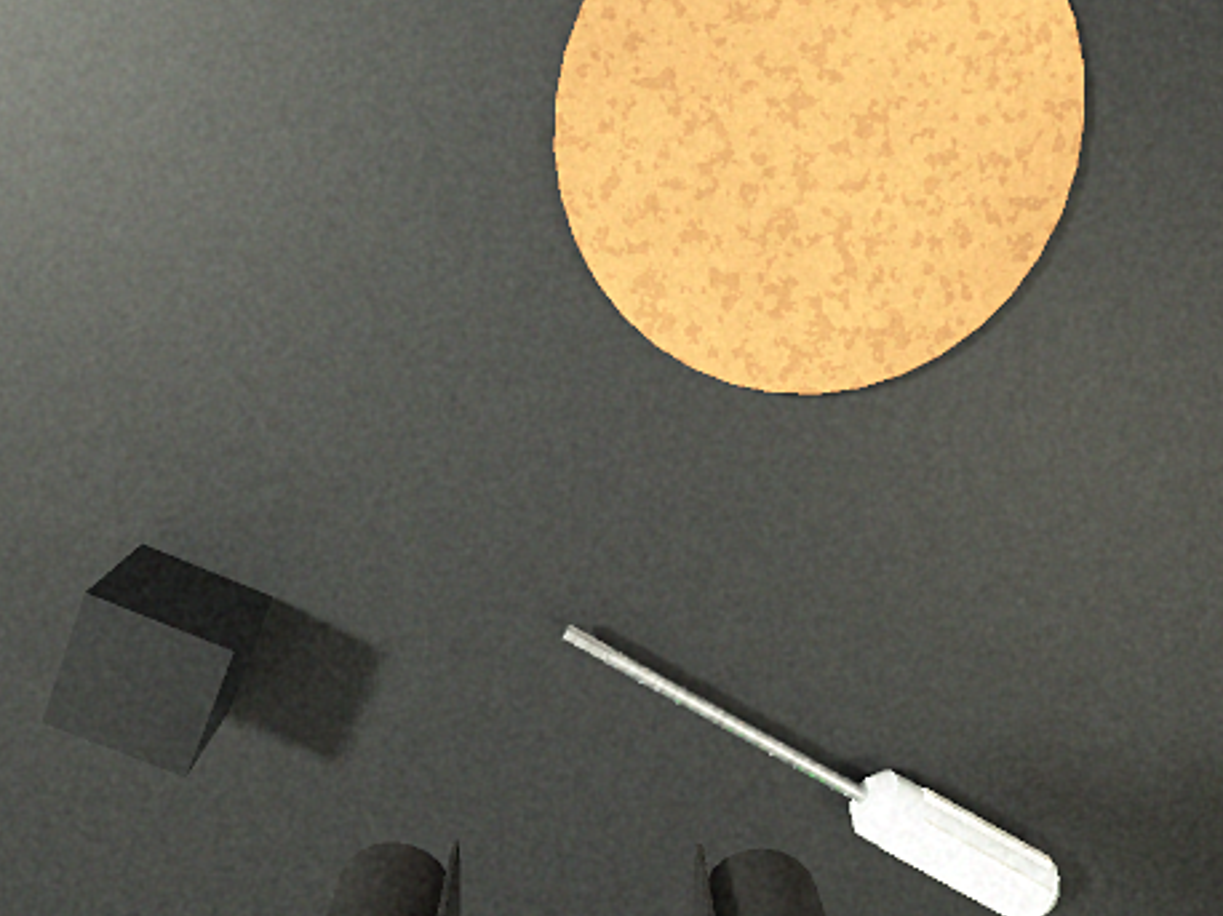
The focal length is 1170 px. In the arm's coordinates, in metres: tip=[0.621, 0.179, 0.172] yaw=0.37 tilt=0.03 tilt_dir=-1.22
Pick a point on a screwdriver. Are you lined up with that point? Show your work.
Screwdriver: at (890, 810)
Going straight down, the gripper lands at: (581, 536)
Gap right in the picture ≈ 0.064 m
Gap up in the picture ≈ -0.053 m
Picture right, in the arm's axes = (cos(yaw), sin(yaw)) = (cos(0.37), sin(0.37)) = (0.932, 0.362)
Picture up, in the arm's axes = (-sin(yaw), cos(yaw)) = (-0.362, 0.932)
Move = gap right × picture right + gap up × picture up = 0.064 × (0.932, 0.362) + (-0.053) × (-0.362, 0.932) = (0.079, -0.026) m
Target = tip + move = (0.621, 0.179) + (0.079, -0.026) = (0.700, 0.153) m
Distance to move = √(0.079² + (-0.026)²) = 0.083 m
Lined up (within 0.02 m)? 0.083 ≥ 0.02, so no
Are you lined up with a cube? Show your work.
Cube: at (156, 658)
Going straight down, the gripper lands at: (581, 536)
Gap right in the picture ≈ -0.080 m
Gap up in the picture ≈ -0.015 m
Picture right, in the arm's axes = (cos(yaw), sin(yaw)) = (cos(0.37), sin(0.37)) = (0.932, 0.362)
Picture up, in the arm's axes = (-sin(yaw), cos(yaw)) = (-0.362, 0.932)
Move = gap right × picture right + gap up × picture up = -0.080 × (0.932, 0.362) + (-0.015) × (-0.362, 0.932) = (-0.069, -0.043) m
Target = tip + move = (0.621, 0.179) + (-0.069, -0.043) = (0.552, 0.136) m
Distance to move = √((-0.069)² + (-0.043)²) = 0.081 m
Lined up (within 0.02 m)? 0.081 ≥ 0.02, so no
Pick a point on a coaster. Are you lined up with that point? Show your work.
Coaster: at (818, 126)
Going straight down, the gripper lands at: (581, 536)
Gap right in the picture ≈ 0.042 m
Gap up in the picture ≈ 0.080 m
Picture right, in the arm's axes = (cos(yaw), sin(yaw)) = (cos(0.37), sin(0.37)) = (0.932, 0.362)
Picture up, in the arm's axes = (-sin(yaw), cos(yaw)) = (-0.362, 0.932)
Move = gap right × picture right + gap up × picture up = 0.042 × (0.932, 0.362) + 0.080 × (-0.362, 0.932) = (0.010, 0.090) m
Target = tip + move = (0.621, 0.179) + (0.010, 0.090) = (0.631, 0.269) m
Distance to move = √(0.010² + 0.090²) = 0.091 m
Lined up (within 0.02 m)? 0.091 ≥ 0.02, so no
